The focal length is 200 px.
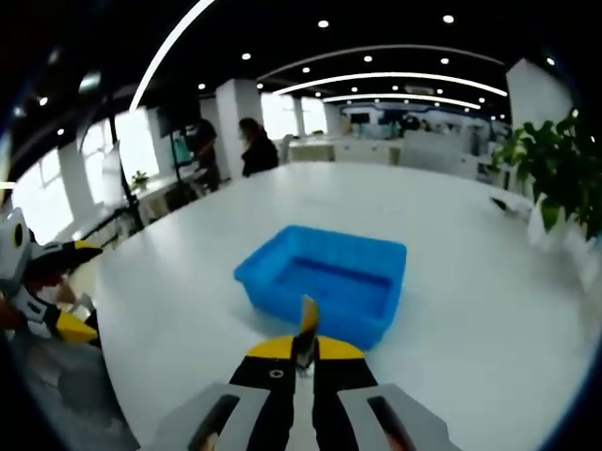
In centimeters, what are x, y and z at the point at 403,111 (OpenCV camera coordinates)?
(252.3, -325.6, 385.5)

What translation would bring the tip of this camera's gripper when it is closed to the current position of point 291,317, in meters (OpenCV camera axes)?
(-0.018, 0.023, 0.079)

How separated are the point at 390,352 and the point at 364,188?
522 mm

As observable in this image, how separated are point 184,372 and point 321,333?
0.160m

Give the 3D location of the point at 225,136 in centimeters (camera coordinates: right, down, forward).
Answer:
(-163.3, -213.2, 353.3)

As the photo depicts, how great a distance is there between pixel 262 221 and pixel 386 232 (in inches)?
10.74

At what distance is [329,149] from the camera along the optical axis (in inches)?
136.23

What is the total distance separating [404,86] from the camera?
3.443 metres

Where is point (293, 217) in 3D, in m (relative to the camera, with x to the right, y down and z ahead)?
(-0.023, -0.049, 0.455)

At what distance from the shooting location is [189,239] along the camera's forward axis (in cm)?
42.7

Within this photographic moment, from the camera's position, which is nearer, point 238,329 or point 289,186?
point 238,329

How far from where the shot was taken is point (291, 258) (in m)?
0.297

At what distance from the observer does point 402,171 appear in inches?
30.43

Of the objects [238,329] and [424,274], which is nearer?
[238,329]

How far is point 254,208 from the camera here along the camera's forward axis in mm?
543

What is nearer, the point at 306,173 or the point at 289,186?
the point at 289,186

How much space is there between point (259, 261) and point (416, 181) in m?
0.648

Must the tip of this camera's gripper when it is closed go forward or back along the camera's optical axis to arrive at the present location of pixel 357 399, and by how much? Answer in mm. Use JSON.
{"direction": "back", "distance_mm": 79}

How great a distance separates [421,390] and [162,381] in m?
0.264

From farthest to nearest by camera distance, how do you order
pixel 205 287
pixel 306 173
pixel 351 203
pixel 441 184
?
pixel 306 173
pixel 441 184
pixel 351 203
pixel 205 287

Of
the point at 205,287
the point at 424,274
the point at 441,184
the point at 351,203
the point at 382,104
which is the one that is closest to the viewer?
the point at 424,274

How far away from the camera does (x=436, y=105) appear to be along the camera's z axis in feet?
10.582

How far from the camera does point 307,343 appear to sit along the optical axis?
9.2cm

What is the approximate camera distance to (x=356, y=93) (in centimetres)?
428.0

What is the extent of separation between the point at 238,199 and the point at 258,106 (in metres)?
3.849

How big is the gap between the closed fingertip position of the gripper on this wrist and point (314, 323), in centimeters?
4.4

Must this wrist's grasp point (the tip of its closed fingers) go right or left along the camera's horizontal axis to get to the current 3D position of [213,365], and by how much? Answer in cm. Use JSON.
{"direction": "left", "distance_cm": 9.9}
